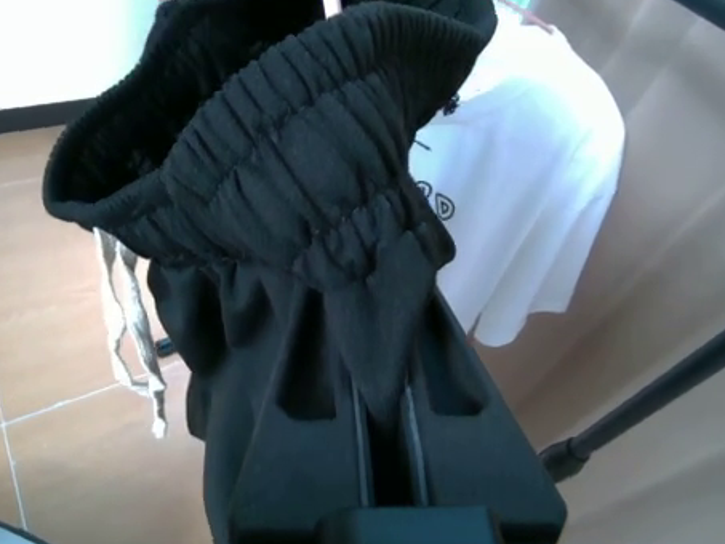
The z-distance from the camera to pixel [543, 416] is 36.2in.
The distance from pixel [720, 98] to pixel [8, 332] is 61.1in.
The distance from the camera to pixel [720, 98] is 22.4in.
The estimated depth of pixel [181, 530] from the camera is 44.9in.
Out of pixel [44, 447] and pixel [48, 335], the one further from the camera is pixel [48, 335].
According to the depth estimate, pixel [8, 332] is 51.2in from the camera.
